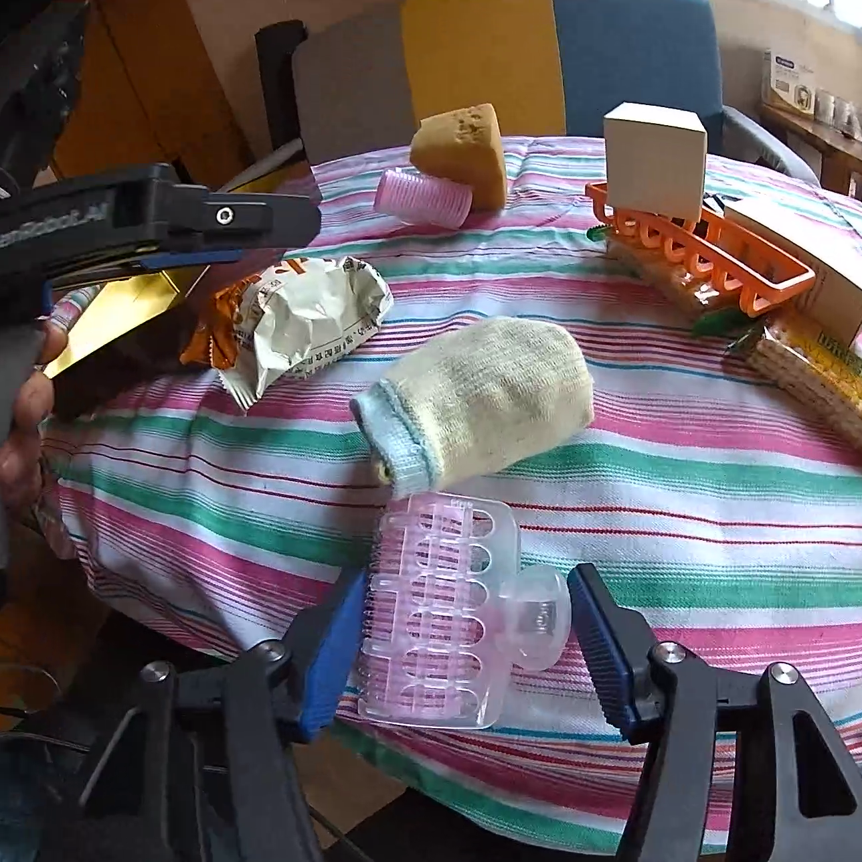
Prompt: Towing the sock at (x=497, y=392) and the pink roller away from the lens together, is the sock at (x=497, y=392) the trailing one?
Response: yes

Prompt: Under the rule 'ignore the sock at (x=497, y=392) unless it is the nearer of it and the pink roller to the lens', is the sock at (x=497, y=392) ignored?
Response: no

